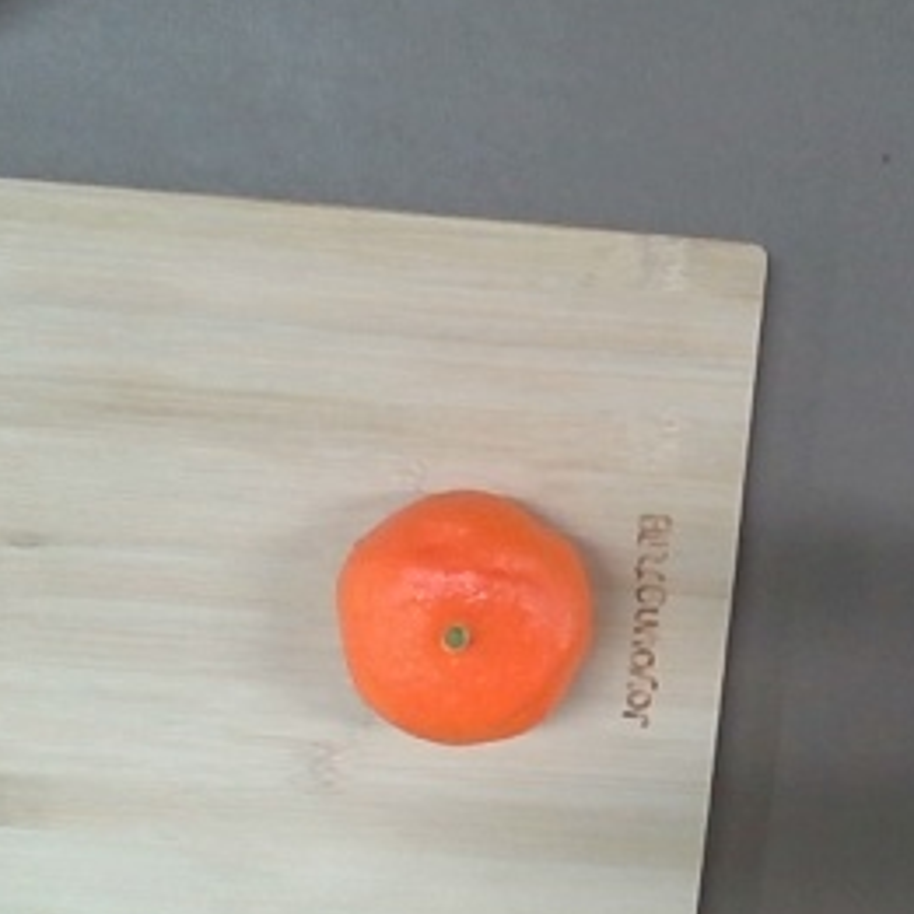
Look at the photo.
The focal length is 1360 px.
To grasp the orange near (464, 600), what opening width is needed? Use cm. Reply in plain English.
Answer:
In reality, the orange near (464, 600) is 7.2 cm wide.
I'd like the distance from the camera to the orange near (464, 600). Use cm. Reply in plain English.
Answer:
Measured from the camera, the orange near (464, 600) is 37.8 cm away.
